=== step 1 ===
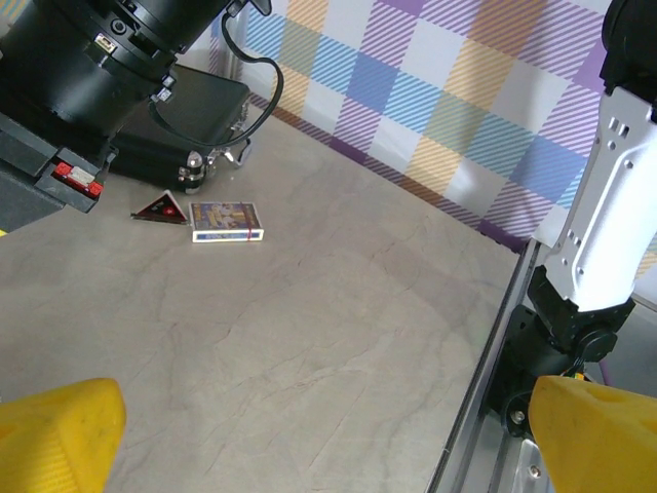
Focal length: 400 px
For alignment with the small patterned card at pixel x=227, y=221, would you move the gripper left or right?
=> left
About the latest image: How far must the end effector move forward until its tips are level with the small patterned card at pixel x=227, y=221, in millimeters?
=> 409
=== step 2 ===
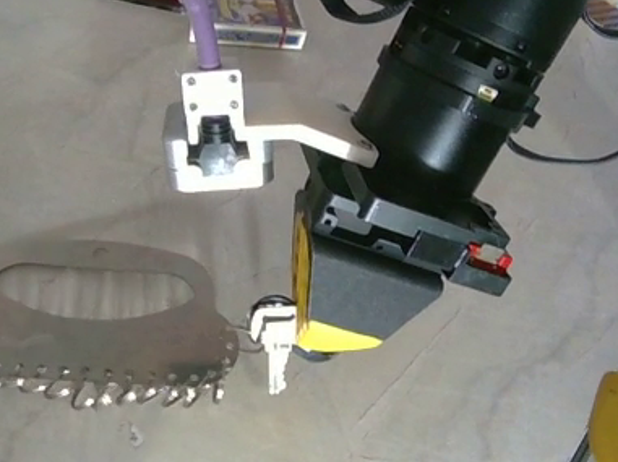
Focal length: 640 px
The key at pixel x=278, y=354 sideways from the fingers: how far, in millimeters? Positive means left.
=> -6
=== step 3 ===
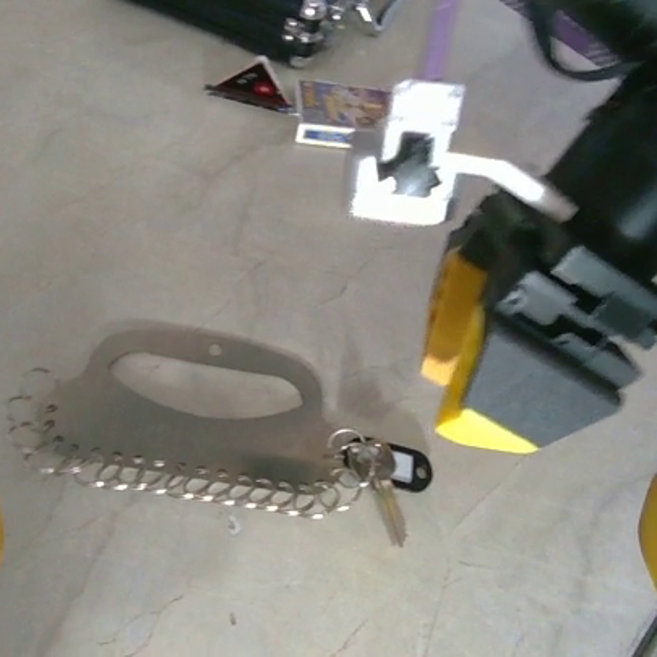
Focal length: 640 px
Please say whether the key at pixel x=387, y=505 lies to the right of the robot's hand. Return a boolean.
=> true
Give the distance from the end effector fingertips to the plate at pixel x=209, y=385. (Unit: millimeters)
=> 254
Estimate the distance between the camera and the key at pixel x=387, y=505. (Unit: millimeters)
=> 316
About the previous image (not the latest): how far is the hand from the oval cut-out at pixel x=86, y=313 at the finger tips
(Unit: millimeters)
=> 255
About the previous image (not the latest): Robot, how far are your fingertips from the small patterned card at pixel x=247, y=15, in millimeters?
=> 418
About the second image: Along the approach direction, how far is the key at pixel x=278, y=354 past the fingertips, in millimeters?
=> 157
